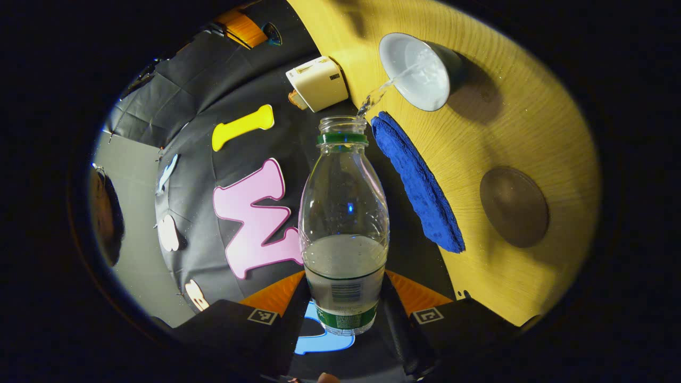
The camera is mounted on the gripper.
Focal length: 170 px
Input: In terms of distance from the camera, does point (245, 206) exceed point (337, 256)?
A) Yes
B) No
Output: A) Yes
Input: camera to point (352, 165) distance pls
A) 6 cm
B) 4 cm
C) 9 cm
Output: C) 9 cm
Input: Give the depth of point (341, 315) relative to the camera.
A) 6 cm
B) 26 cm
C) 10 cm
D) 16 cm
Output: C) 10 cm
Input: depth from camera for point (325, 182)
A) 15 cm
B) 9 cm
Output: B) 9 cm
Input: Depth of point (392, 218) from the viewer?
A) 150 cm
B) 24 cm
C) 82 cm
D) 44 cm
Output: D) 44 cm
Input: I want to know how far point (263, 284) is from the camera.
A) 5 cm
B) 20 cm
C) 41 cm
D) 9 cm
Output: C) 41 cm
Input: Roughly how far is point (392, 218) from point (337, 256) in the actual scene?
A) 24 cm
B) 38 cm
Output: B) 38 cm
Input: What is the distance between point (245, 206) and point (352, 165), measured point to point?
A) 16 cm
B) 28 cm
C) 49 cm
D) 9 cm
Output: C) 49 cm
